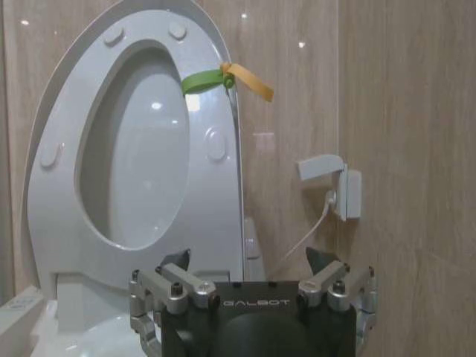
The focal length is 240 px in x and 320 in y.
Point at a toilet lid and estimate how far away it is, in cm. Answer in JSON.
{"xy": [132, 184], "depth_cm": 49.4}
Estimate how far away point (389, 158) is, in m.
0.50
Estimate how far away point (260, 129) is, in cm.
77.7
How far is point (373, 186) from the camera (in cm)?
56.7
